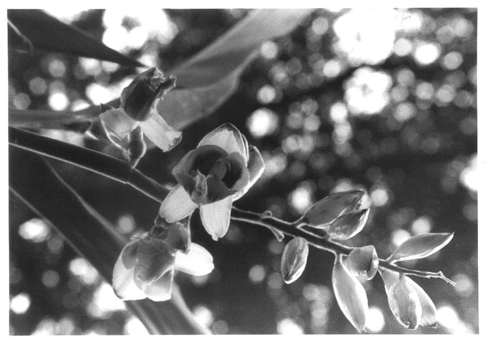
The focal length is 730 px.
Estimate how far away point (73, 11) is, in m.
0.329
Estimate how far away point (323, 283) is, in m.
0.322
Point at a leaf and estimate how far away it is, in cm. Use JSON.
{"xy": [202, 72], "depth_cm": 32.9}
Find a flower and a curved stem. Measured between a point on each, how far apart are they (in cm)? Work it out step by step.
Flower: pixel (213, 179), depth ≈ 28.4 cm
Curved stem: pixel (161, 193), depth ≈ 29.9 cm
Difference across the image ≈ 2.3 cm
Depth difference = 29.9 − 28.4 = 1.5 cm
Distance = √(difference across the image² + depth difference²) = √(2.3² + 1.5²) = 2.7 cm
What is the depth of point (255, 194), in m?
0.320
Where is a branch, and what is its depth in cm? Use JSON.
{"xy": [318, 241], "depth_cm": 29.9}
